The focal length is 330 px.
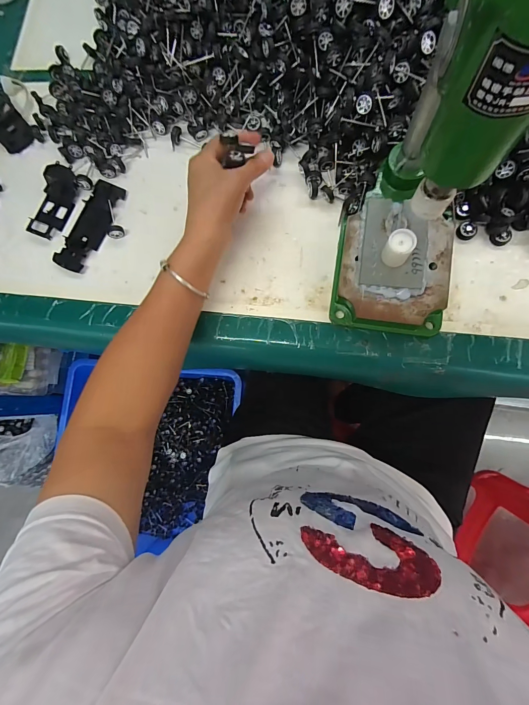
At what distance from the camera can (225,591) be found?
0.193m

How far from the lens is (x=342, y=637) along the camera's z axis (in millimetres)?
176

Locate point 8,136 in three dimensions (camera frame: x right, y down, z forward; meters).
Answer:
(-0.358, -0.303, 0.455)

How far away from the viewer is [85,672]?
14.9cm

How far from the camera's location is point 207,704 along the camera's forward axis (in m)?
0.146

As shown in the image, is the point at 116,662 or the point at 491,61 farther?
the point at 116,662

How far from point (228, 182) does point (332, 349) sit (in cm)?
20.7

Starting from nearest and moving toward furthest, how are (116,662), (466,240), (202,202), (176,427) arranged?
(116,662)
(202,202)
(466,240)
(176,427)

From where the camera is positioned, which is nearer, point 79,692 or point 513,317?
point 79,692

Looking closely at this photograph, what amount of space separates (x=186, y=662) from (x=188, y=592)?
3.4 centimetres

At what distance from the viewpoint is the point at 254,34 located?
36.9 centimetres

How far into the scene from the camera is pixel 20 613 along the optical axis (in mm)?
170

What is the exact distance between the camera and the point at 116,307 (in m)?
0.409

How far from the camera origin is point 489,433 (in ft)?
3.421

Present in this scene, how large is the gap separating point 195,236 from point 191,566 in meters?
0.277

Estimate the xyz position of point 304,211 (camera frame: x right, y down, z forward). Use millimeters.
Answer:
(49, -172, 396)

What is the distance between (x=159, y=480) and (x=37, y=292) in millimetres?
846

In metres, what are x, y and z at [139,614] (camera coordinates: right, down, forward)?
(-0.066, 0.140, 0.173)

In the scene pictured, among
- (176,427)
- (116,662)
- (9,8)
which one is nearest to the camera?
(116,662)

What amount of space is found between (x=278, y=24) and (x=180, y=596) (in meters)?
0.530

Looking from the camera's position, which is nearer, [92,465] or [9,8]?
[92,465]

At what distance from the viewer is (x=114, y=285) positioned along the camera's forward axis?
0.410m

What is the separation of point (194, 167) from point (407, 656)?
16.33 inches
